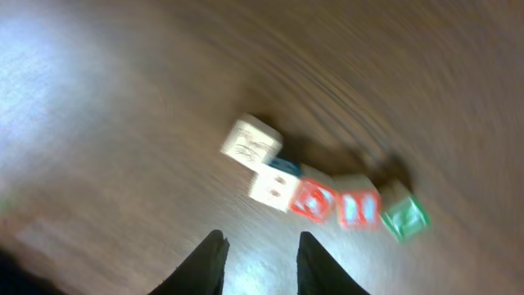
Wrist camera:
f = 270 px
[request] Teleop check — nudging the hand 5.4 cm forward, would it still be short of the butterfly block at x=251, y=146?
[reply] Yes.
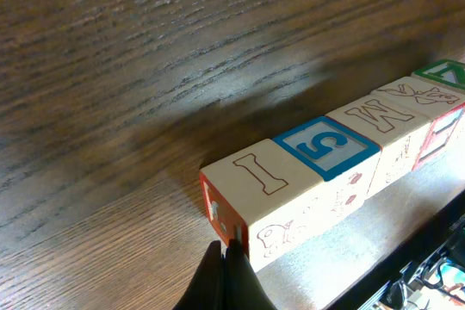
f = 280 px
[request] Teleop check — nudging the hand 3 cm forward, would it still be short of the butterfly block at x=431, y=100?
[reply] Yes.
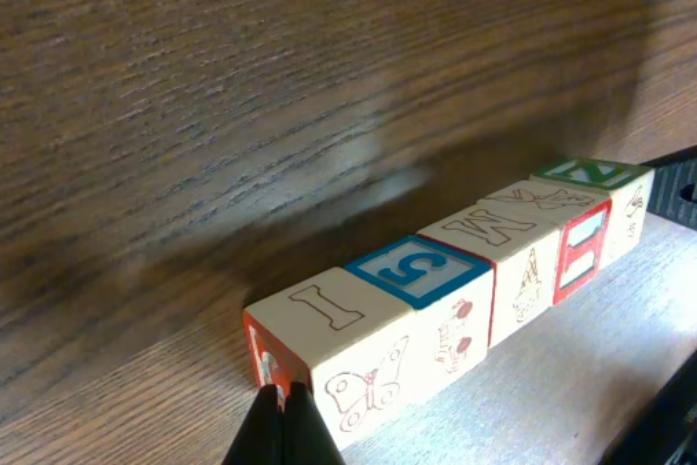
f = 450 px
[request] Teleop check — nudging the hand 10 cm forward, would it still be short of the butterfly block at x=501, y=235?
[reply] No.
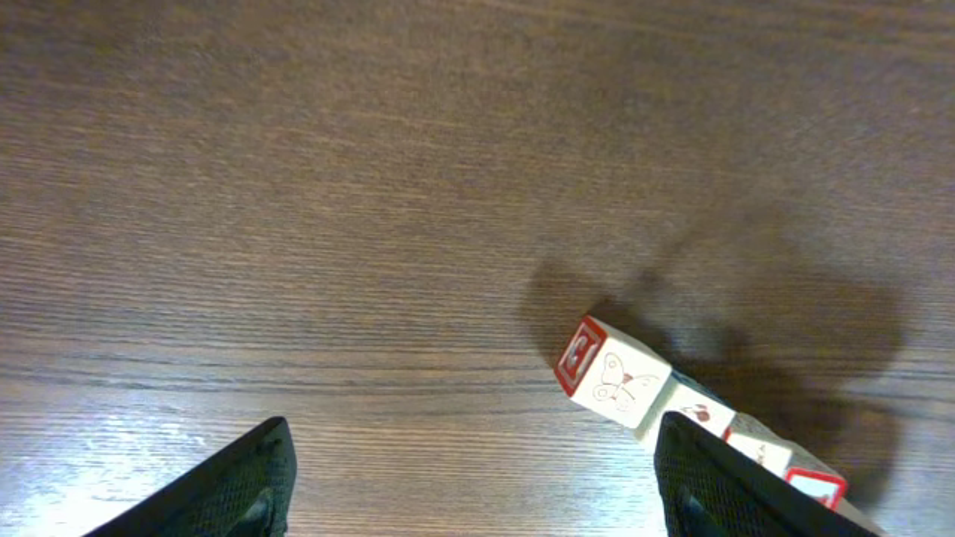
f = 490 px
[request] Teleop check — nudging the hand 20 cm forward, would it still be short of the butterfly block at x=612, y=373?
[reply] No.
